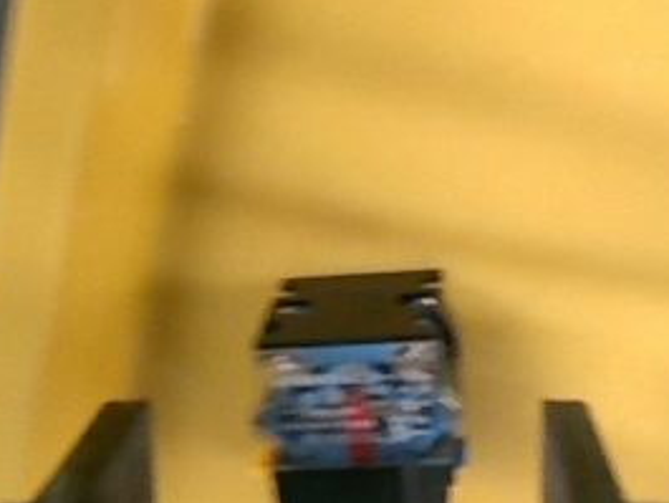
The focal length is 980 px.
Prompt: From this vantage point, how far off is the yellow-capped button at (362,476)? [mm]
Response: 179 millimeters

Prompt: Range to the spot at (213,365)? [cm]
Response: 21.1 centimeters

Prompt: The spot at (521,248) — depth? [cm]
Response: 19.3 centimeters

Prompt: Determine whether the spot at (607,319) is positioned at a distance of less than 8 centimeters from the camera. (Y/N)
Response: N

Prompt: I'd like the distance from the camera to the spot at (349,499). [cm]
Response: 18.1 centimeters

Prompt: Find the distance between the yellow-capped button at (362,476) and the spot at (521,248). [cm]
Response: 5.3 centimeters

